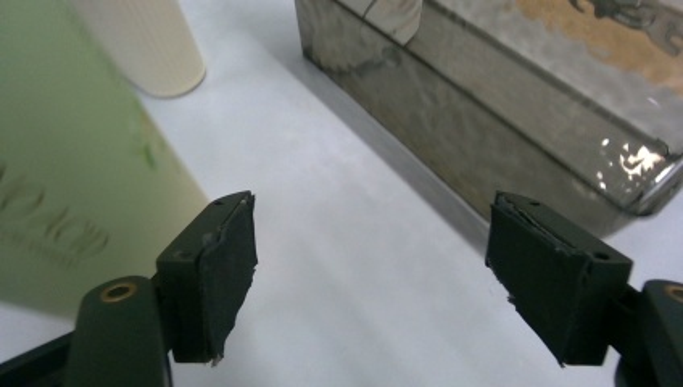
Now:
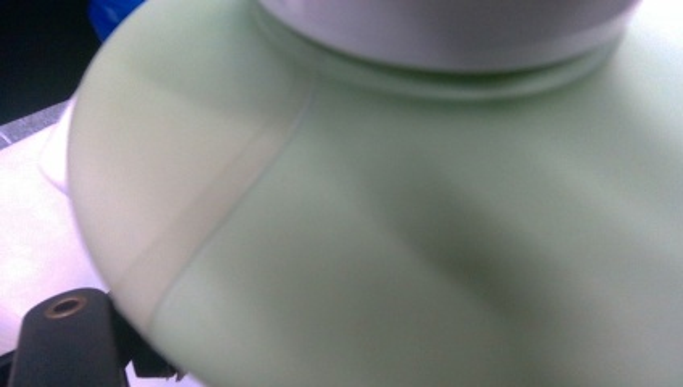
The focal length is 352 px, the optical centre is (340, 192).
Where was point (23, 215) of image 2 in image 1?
out of view
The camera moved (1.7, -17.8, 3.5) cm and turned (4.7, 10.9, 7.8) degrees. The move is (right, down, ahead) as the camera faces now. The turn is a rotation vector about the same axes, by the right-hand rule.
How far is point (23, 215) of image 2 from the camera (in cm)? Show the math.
In image 1: out of view, so can't triangulate
Estimated depth ~ 30.6 cm
